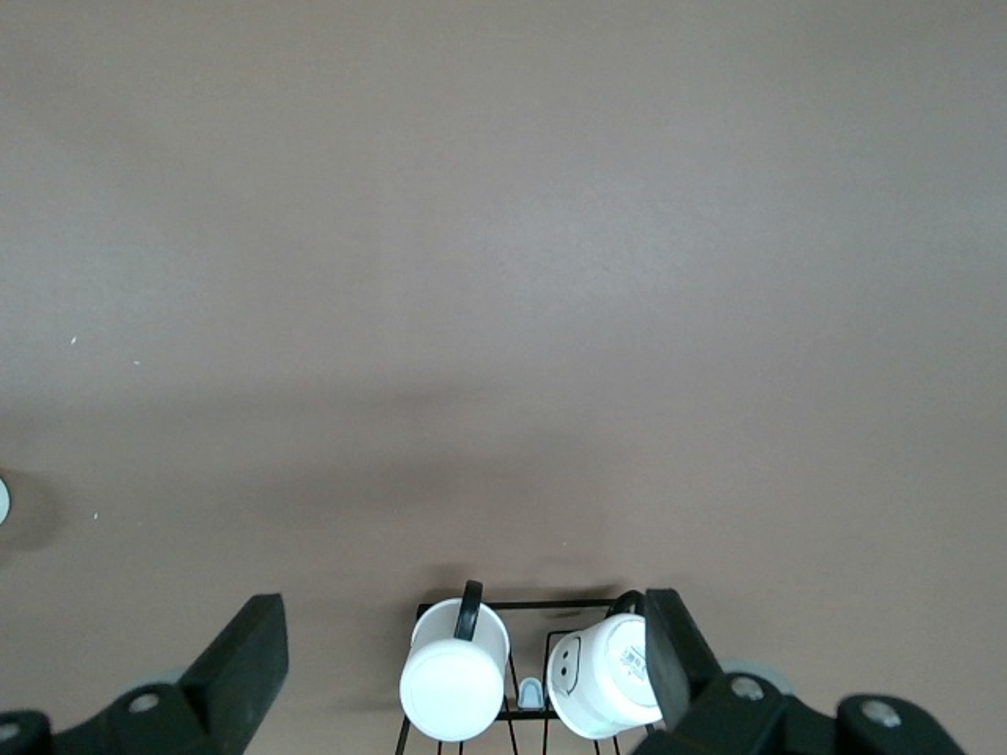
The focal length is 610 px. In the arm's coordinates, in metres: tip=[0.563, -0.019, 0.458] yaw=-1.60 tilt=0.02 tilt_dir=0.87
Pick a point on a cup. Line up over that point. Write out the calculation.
Cup: at (452, 675)
Going straight down, the gripper lands at: (500, 392)
Offset right in the picture: about -0.041 m
Offset up in the picture: about -0.220 m
Picture right, in the arm's axes = (cos(yaw), sin(yaw)) = (cos(-1.60), sin(-1.60)) = (-0.029, -1.000)
Picture up, in the arm's axes = (-sin(yaw), cos(yaw)) = (1.000, -0.029)
Move = offset right * picture right + offset up * picture up = -0.041 * (-0.029, -1.000) + (-0.220) * (1.000, -0.029) = (-0.219, 0.047) m
New position = tip + move = (0.563, -0.019) + (-0.219, 0.047) = (0.344, 0.028) m
Length of the move = sqrt((-0.219)^2 + 0.047^2) = 0.224 m
Lined up before the move (within 0.02 m)? 0.224 >= 0.02, so no
